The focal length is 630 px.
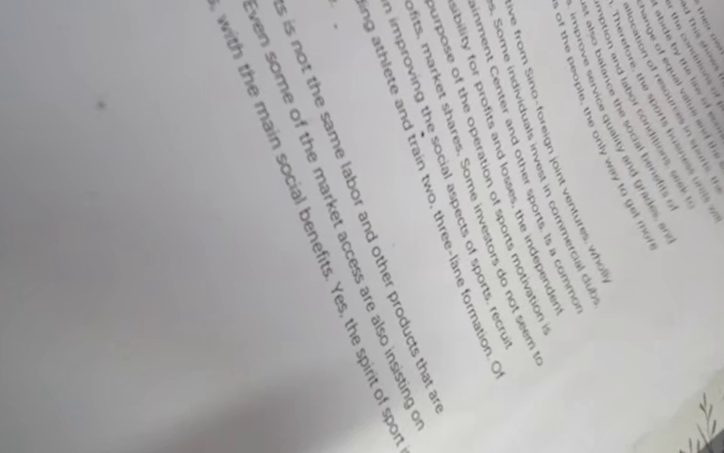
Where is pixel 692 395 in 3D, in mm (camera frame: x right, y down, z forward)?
(106, 51, 194)

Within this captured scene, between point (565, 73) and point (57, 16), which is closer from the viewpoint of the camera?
point (57, 16)

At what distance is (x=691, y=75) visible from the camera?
0.209 metres

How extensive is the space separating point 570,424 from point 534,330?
0.089ft

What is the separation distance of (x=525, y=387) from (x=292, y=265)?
0.069 meters

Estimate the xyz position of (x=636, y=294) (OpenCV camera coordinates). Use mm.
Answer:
(80, 20, 181)

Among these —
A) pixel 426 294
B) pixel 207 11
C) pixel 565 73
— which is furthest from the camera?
pixel 565 73

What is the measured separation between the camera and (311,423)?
117 millimetres

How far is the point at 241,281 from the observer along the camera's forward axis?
0.370 feet

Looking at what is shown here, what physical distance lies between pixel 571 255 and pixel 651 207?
0.136ft

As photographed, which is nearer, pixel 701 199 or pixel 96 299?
pixel 96 299

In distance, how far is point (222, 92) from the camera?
0.379 feet

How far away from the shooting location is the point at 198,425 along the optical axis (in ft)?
0.344

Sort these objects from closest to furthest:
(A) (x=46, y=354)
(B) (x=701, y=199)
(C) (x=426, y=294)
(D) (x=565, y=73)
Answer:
(A) (x=46, y=354)
(C) (x=426, y=294)
(D) (x=565, y=73)
(B) (x=701, y=199)

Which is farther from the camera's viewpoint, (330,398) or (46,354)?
(330,398)

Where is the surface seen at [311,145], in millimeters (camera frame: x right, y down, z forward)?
(-10, -13, 124)

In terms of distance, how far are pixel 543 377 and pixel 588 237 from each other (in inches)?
1.55

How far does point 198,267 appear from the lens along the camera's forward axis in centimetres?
10.9

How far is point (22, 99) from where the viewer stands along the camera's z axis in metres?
0.097

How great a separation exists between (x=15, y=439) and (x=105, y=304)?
0.023 metres

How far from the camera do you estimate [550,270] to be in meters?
0.161

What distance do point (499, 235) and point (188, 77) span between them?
7.8cm

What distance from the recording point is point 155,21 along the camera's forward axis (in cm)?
11.0
